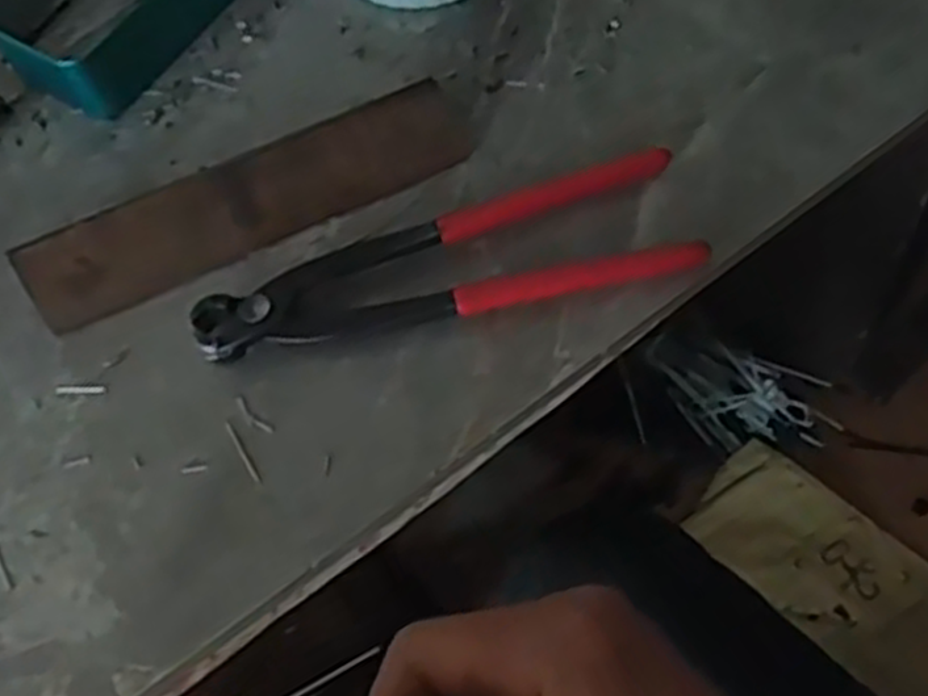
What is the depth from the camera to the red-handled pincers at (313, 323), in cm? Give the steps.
Opposite edges: (197, 346), (700, 241)
Real span across the line of sight: about 20.2 cm
Span in the image = sqrt((700 - 197)^2 + (346 - 241)^2) = 514 px
Focal length: about 1010 px
Depth = focal length * real span / span in the image = 1010 * 20.2 / 514 = 39.7 cm
